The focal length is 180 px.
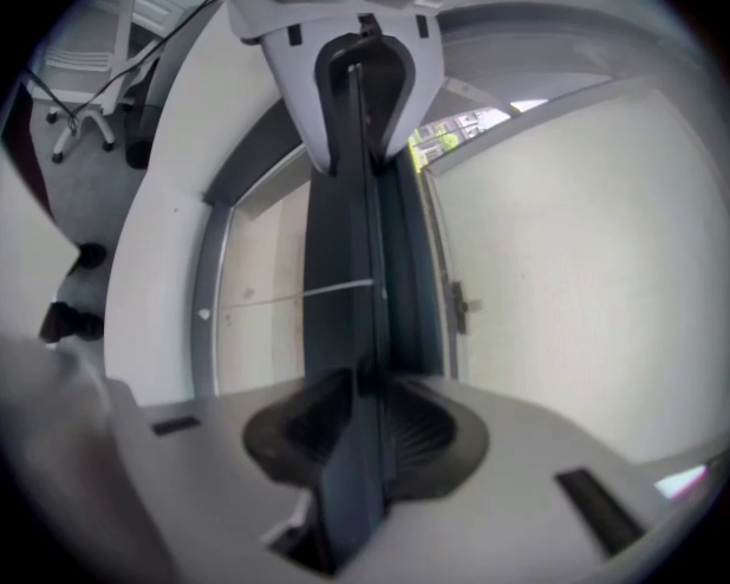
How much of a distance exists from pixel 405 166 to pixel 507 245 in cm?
32.1

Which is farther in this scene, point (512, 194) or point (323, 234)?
point (512, 194)

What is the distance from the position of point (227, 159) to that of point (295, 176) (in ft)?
0.766

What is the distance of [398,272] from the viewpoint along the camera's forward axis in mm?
121

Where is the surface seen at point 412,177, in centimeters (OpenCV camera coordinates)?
(3.7, -8.8, 12.0)

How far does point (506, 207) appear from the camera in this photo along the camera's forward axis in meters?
0.303

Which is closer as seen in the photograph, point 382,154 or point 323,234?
point 382,154

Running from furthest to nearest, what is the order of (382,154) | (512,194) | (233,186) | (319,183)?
1. (233,186)
2. (512,194)
3. (319,183)
4. (382,154)

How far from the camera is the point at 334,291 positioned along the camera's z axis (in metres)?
0.142

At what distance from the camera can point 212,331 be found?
490 millimetres

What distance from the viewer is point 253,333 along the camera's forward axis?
1.876 ft

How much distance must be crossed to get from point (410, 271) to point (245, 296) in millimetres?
717

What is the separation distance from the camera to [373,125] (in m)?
0.107

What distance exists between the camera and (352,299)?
0.428ft

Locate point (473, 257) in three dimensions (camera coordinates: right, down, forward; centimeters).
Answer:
(24.4, -7.7, 36.0)

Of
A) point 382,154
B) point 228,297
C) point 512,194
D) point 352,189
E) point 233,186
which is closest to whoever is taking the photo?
point 382,154

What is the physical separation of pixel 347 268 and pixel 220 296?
25.52 inches

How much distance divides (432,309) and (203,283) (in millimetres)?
697

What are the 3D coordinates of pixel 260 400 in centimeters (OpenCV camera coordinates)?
(-4.1, 4.3, 5.8)

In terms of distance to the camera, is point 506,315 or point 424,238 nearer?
point 424,238

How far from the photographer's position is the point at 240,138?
336mm

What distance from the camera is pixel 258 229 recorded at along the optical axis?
0.657 m

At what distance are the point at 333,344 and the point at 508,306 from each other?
1.147 ft
